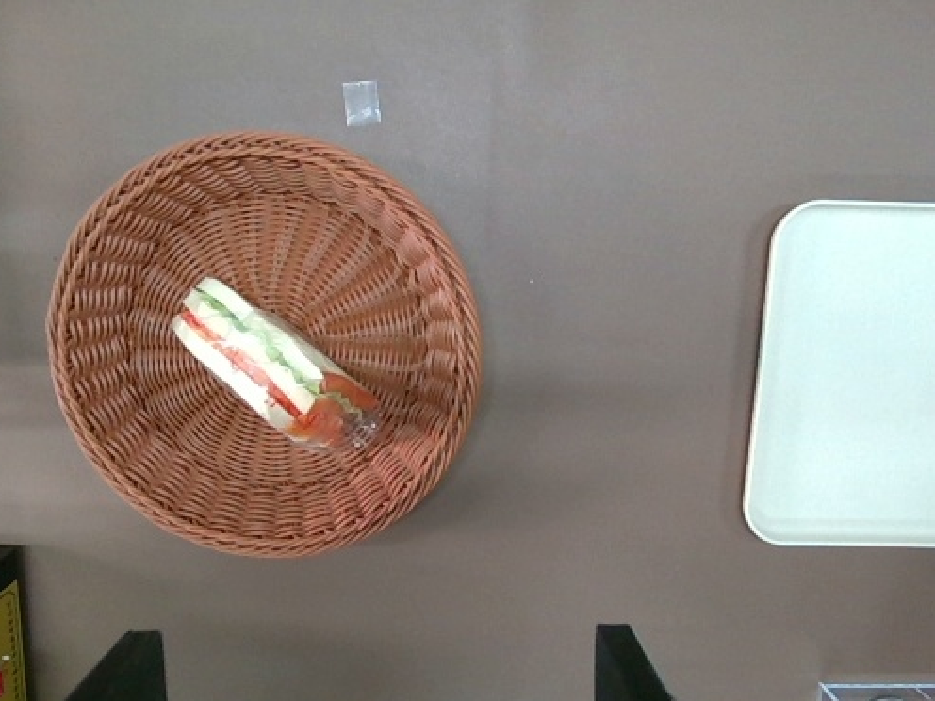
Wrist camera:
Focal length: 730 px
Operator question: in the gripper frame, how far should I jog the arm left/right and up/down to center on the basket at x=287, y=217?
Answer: 8.7 cm to the left; 10.0 cm up
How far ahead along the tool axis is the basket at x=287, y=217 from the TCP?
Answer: Roughly 38.0 cm
